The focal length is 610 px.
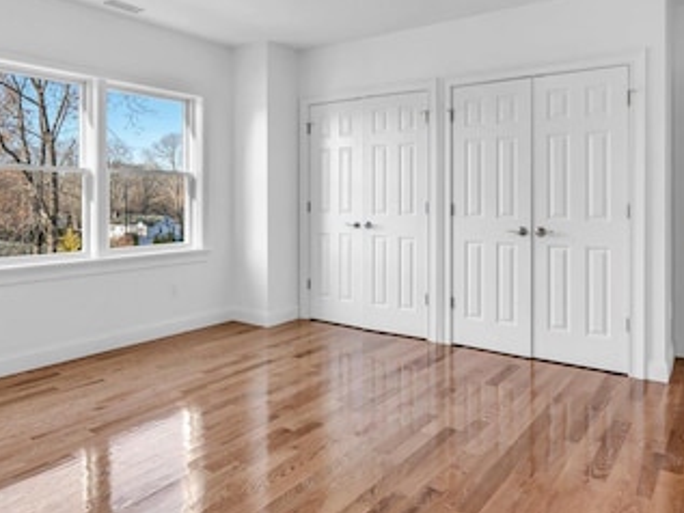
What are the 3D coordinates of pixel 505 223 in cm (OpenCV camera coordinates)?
(121, -27, 469)

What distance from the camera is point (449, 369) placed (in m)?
4.35

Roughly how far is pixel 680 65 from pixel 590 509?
346cm

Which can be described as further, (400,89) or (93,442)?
(400,89)

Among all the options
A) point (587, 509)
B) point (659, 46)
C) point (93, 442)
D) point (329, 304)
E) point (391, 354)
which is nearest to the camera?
point (587, 509)

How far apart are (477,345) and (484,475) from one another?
219 cm

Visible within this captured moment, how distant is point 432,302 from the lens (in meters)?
5.07

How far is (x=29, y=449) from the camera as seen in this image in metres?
2.87

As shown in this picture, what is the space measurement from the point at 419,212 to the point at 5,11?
3.40 m

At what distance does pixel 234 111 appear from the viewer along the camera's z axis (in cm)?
559

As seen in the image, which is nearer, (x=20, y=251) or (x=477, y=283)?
(x=20, y=251)

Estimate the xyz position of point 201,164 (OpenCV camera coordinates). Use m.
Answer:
(-1.28, -0.84, 5.37)

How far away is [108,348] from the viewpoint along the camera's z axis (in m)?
4.63

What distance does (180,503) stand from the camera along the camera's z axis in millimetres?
2445

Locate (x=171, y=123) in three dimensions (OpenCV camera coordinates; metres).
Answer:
(-1.50, -1.17, 5.16)

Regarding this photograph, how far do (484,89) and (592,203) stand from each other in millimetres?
1153

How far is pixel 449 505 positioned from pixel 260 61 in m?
4.10

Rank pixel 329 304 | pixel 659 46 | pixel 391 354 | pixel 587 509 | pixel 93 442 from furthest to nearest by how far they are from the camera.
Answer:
pixel 329 304, pixel 391 354, pixel 659 46, pixel 93 442, pixel 587 509

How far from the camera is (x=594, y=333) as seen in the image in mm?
4403

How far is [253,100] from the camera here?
5.44 meters

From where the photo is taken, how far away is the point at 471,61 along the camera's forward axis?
15.5 feet

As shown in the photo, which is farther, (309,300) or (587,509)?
(309,300)

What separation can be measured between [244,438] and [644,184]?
2.97 meters
